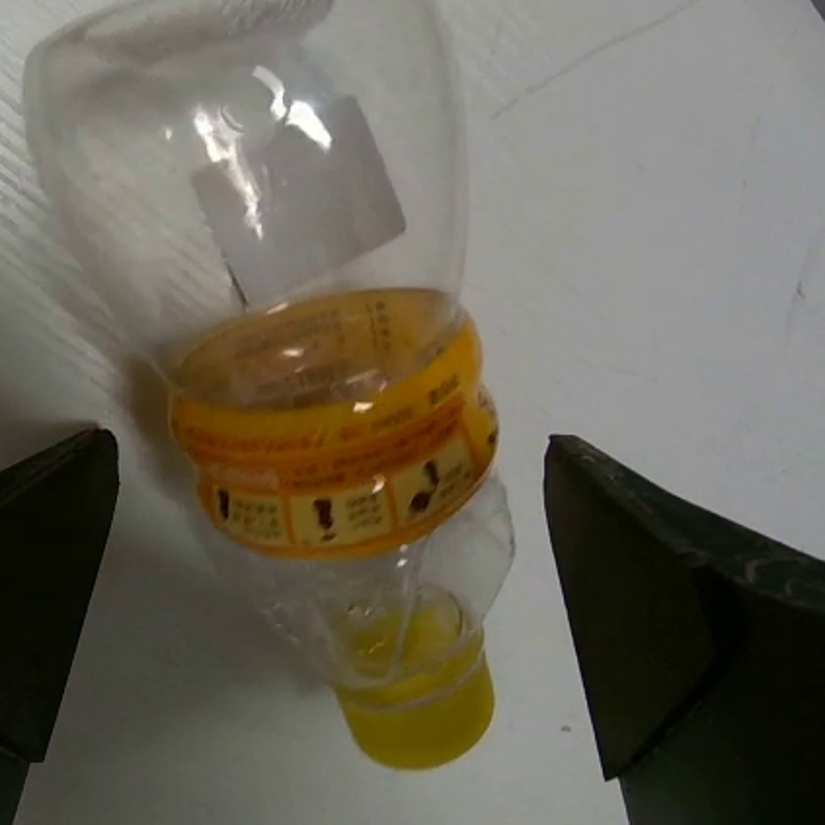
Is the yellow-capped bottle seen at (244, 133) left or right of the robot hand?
I'm going with left.
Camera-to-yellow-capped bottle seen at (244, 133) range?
Estimated at 15.0 cm.
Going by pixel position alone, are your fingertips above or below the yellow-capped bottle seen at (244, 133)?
The fingertips appear below the yellow-capped bottle seen at (244, 133) in the image.
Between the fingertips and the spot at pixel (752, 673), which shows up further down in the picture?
The spot at pixel (752, 673) is further down in the picture.
